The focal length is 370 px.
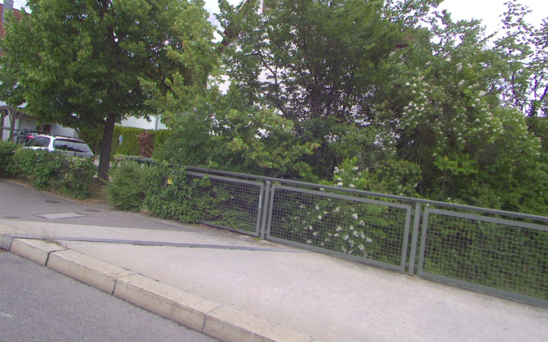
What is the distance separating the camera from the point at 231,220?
6868mm

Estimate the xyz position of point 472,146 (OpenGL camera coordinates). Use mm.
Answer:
(4491, 536, -8549)

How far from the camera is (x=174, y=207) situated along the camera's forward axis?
7.30 meters

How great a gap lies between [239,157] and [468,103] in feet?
16.9

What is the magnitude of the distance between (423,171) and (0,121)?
93.7ft

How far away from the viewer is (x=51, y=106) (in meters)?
9.08

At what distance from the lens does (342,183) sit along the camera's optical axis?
6.84m

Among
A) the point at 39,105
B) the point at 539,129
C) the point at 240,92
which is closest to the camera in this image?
the point at 240,92

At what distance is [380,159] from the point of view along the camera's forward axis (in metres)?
9.45

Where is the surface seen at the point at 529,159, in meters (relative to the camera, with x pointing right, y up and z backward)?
(5.59, 0.24, -8.31)

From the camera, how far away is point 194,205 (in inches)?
287

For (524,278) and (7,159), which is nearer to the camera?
(524,278)

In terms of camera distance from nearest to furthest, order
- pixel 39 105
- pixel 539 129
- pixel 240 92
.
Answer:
pixel 240 92 → pixel 39 105 → pixel 539 129

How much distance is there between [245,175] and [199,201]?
1177 mm

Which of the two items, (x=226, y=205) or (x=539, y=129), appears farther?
(x=539, y=129)

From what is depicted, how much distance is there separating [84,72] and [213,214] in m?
4.60

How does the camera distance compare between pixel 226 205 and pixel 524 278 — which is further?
pixel 524 278

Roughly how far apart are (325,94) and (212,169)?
446 cm

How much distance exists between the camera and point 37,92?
27.5 ft

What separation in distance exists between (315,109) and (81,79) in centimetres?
616

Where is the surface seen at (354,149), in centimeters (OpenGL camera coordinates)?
(165, 43, -770)

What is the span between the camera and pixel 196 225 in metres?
7.16

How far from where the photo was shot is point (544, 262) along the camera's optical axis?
957 cm
